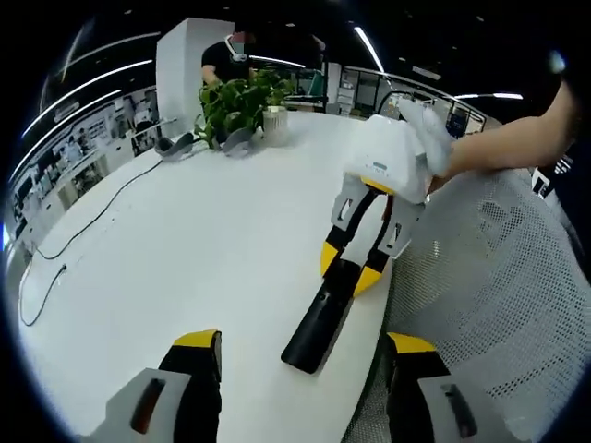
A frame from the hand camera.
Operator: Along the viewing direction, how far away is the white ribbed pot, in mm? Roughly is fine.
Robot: 556 mm
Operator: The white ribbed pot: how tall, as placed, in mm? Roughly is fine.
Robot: 135 mm
